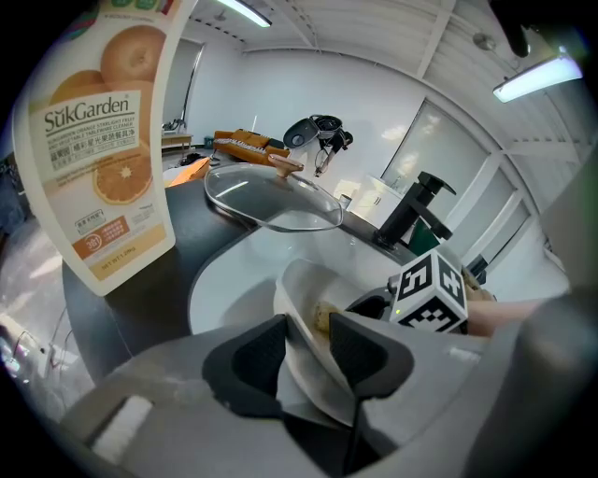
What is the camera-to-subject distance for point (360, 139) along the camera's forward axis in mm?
1932

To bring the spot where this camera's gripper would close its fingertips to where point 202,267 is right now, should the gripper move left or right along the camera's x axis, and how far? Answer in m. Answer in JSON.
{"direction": "left", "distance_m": 0.106}

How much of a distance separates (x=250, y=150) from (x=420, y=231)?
10.320ft

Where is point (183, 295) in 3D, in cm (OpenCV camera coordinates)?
(-10.1, 4.6, 9.5)

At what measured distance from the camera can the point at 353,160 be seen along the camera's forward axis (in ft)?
7.028

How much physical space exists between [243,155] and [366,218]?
2469mm

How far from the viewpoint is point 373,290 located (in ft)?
0.738

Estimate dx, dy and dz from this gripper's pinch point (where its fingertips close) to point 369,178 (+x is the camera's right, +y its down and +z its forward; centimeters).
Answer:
(97.1, -96.7, 170.6)

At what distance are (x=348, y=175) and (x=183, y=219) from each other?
2632 millimetres

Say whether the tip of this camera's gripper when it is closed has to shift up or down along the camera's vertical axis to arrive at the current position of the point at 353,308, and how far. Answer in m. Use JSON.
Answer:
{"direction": "down", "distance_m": 0.067}

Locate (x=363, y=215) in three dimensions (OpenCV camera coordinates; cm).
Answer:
(98.6, -42.4, 210.1)

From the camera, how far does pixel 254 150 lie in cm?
224.1

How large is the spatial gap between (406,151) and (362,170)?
840mm

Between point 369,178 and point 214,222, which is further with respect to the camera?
point 369,178

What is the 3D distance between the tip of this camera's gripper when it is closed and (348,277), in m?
0.228

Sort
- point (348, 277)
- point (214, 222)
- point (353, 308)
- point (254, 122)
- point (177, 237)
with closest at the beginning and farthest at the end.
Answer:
point (177, 237) < point (214, 222) < point (353, 308) < point (348, 277) < point (254, 122)

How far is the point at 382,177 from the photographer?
212.2 cm

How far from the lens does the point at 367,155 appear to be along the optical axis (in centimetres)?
201.8

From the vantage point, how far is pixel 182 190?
181mm

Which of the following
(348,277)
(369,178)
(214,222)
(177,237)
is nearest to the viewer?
(177,237)

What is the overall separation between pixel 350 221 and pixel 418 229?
2254 mm

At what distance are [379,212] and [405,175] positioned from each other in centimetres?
90.0

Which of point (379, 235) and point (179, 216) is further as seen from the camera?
point (379, 235)

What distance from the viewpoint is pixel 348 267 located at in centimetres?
30.8

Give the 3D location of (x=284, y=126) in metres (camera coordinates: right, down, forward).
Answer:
(-0.336, -2.272, 2.294)

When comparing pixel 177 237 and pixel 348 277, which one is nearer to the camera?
pixel 177 237

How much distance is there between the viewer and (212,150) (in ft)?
8.693
